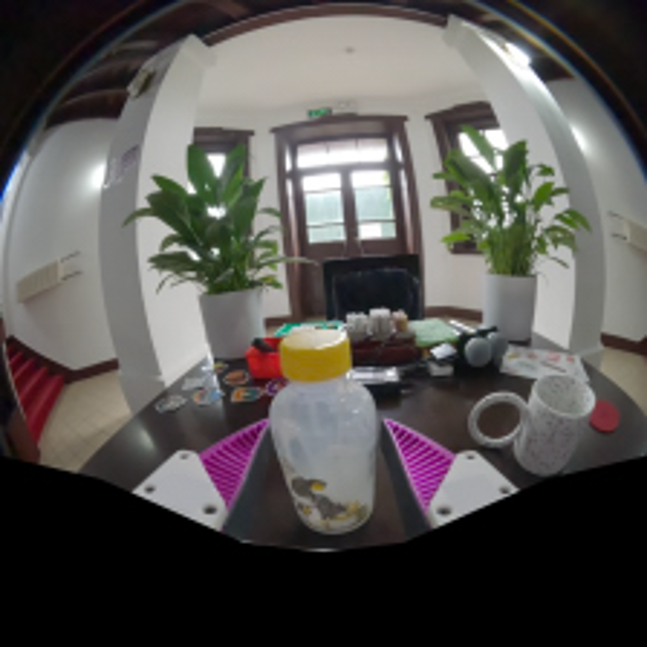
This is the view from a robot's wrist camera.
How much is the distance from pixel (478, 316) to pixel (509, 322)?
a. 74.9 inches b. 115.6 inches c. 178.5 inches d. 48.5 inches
b. 115.6 inches
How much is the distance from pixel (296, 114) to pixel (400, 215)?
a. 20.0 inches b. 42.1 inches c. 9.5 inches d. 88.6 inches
d. 88.6 inches
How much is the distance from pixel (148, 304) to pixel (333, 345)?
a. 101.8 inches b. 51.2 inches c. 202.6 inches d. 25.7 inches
b. 51.2 inches
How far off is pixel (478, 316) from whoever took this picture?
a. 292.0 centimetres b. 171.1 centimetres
a. 292.0 centimetres
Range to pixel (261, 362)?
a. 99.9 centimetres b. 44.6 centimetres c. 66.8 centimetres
b. 44.6 centimetres
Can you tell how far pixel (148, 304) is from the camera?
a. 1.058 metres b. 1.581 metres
a. 1.058 metres
